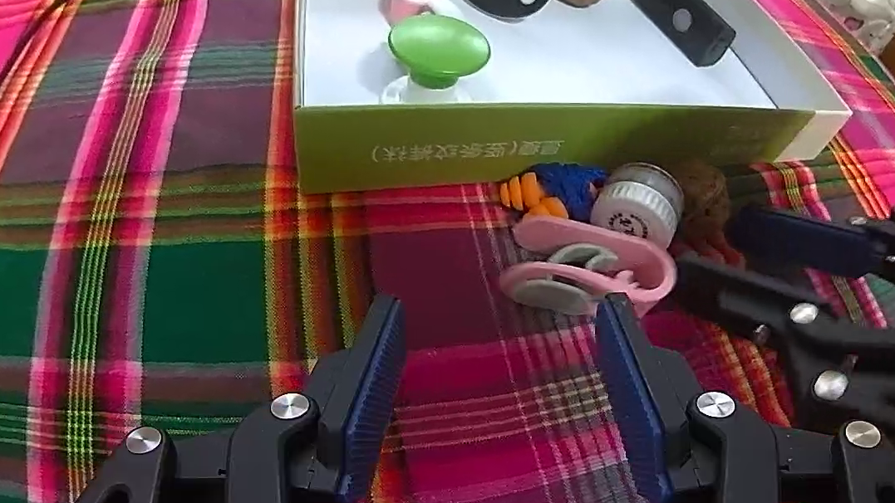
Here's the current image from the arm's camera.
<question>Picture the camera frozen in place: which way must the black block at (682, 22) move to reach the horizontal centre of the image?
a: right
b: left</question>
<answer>b</answer>
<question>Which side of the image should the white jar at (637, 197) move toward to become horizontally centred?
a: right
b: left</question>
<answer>b</answer>
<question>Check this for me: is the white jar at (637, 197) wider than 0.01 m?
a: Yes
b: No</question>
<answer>a</answer>
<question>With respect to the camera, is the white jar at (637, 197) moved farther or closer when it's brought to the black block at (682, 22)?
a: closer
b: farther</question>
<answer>b</answer>
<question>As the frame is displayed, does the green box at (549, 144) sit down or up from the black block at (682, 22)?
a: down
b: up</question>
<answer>a</answer>
